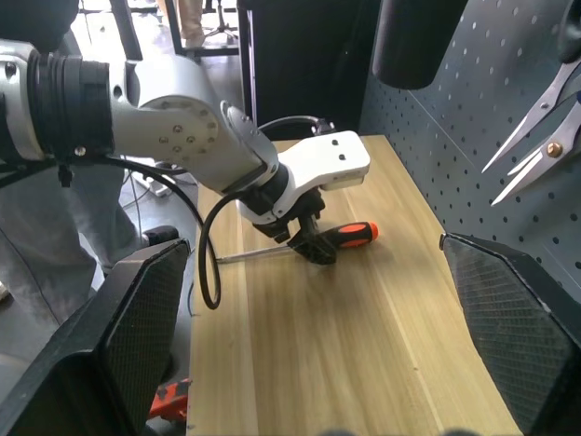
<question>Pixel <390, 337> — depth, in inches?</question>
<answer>12.9 in</answer>
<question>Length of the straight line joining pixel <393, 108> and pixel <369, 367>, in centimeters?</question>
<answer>37.9 cm</answer>
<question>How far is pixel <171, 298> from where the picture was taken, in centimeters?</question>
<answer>8.9 cm</answer>
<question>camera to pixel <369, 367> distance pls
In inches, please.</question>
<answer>12.1 in</answer>
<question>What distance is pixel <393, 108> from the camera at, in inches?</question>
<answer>21.3 in</answer>
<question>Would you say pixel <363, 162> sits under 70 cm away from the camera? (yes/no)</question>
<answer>yes</answer>
